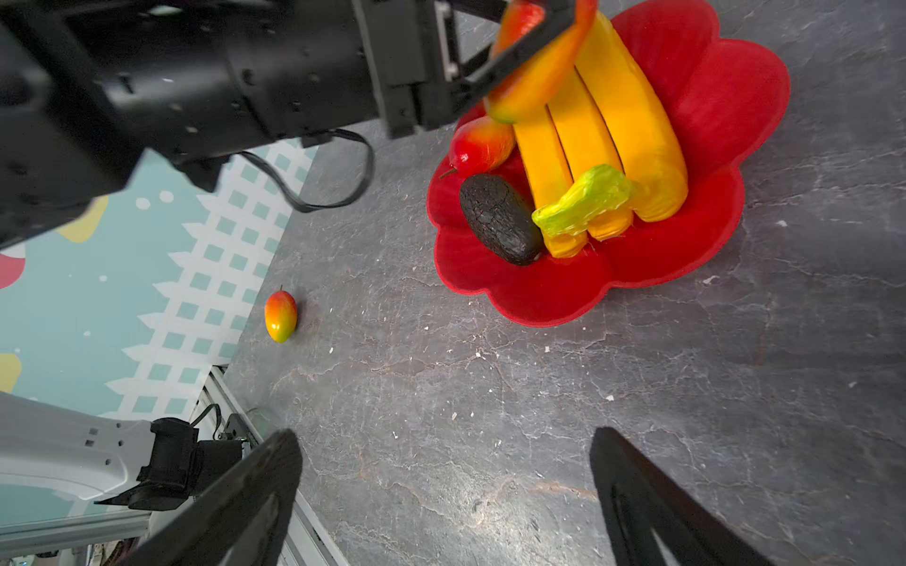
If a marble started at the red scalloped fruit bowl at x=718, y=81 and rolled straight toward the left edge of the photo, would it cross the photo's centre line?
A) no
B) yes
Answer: B
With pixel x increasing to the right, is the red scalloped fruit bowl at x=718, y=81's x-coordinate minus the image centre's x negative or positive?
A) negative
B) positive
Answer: B
